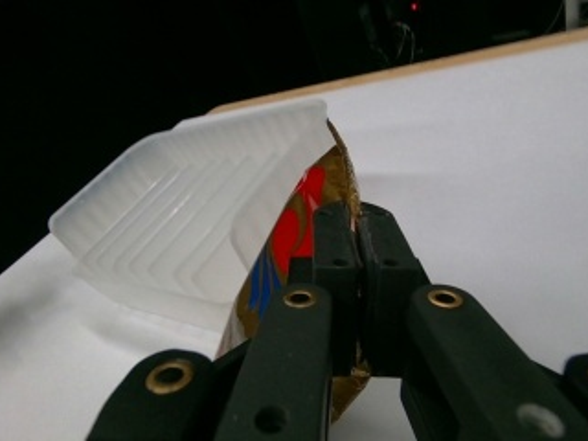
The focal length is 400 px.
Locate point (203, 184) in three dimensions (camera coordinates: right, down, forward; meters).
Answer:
(-0.077, -0.031, 0.345)

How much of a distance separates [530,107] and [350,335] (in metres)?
0.315

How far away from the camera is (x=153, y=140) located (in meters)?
0.387

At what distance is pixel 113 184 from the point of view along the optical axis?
0.379 meters

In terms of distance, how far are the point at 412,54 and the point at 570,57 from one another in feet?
5.520

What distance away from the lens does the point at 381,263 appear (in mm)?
77

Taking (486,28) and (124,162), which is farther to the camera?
(486,28)

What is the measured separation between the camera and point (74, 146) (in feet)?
4.005

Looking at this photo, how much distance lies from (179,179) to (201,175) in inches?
1.10

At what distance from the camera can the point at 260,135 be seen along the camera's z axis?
314mm

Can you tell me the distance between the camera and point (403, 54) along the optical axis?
72.84 inches

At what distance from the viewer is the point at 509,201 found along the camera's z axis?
0.248 metres

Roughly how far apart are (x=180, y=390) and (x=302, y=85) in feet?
5.458

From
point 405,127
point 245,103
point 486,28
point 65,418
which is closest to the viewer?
point 65,418

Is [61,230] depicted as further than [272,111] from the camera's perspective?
Yes

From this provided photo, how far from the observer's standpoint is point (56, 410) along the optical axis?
0.301 meters

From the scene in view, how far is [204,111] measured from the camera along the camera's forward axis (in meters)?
1.550

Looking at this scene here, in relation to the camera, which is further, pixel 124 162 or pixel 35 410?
pixel 124 162

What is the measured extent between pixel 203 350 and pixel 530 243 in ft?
0.714

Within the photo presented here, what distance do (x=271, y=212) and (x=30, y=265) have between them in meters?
0.491

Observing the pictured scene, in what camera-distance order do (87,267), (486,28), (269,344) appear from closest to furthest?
(269,344) < (87,267) < (486,28)

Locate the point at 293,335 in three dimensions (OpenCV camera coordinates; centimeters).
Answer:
(0.0, 1.8, 6.3)

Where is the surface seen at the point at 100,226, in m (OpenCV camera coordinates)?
(-0.173, 0.006, 0.364)
